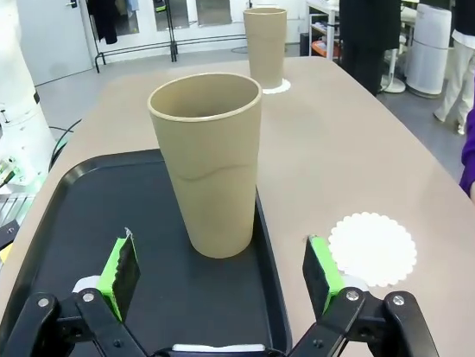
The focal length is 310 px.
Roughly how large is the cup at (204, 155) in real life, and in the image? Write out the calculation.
Actual size ~ 16.7 cm
Endpoints: (204, 73), (204, 255)
Size in pixels = 255 - 73 = 182 px
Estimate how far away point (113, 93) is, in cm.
68.3
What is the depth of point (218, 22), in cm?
367.7
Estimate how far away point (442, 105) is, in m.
2.084
